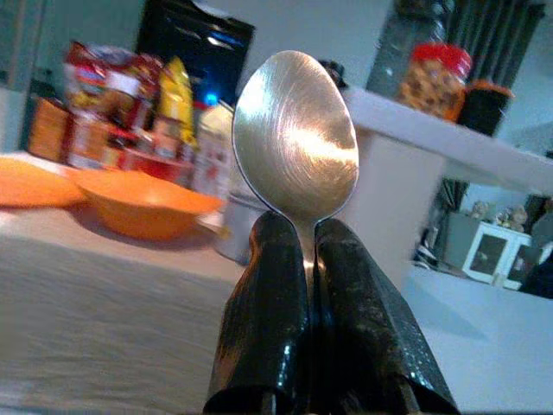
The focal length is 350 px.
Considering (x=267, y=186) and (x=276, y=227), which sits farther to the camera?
(x=267, y=186)

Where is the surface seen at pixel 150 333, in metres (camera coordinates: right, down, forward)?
(-0.131, 0.136, 0.367)

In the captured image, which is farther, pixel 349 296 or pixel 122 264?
pixel 122 264

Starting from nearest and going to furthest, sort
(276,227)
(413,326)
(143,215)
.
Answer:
(413,326) → (276,227) → (143,215)

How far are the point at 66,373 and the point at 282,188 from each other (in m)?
0.362

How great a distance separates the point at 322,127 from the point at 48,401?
0.410 m

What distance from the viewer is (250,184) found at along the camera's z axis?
10.7cm

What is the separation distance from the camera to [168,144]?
66.3 cm

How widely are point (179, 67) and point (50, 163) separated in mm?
339

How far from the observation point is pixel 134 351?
0.361 metres

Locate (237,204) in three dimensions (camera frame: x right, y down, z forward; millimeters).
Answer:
(-48, 0, 440)

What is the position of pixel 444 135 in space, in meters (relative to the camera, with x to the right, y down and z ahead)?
(0.192, -0.078, 0.395)

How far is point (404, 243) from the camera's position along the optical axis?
1.335ft

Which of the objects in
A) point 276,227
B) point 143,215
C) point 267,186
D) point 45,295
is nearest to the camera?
point 276,227

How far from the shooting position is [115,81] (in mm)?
710

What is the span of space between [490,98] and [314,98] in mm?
503

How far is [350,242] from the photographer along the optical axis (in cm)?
7.8

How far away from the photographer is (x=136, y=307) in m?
0.361

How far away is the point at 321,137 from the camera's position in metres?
0.120

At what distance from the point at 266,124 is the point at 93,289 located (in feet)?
1.016

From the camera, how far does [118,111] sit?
0.732m

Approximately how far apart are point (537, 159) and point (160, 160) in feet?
1.825

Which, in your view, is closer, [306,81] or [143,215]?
[306,81]
